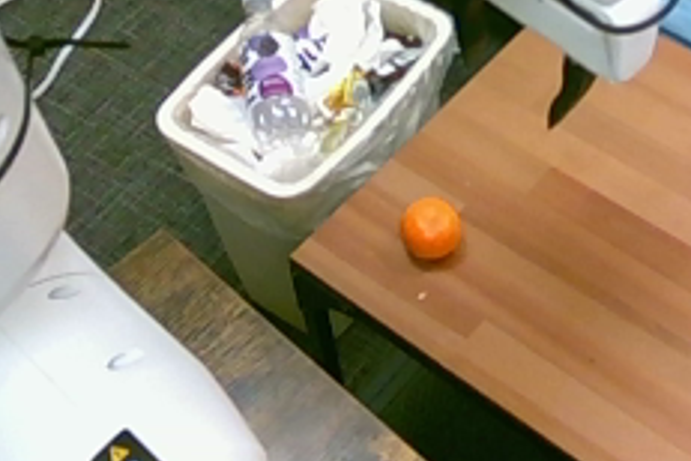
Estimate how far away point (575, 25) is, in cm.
83.1
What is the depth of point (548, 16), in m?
0.85
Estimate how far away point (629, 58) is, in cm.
81.6
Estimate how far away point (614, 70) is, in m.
0.82
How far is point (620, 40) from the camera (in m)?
0.80
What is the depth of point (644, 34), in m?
0.81
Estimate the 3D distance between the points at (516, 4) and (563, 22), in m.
0.05
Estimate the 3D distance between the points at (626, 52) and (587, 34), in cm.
3.4
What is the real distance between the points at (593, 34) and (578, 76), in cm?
5.7
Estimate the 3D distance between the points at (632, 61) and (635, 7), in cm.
4.4
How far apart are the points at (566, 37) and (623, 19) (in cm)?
6.5
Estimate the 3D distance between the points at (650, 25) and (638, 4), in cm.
2.5
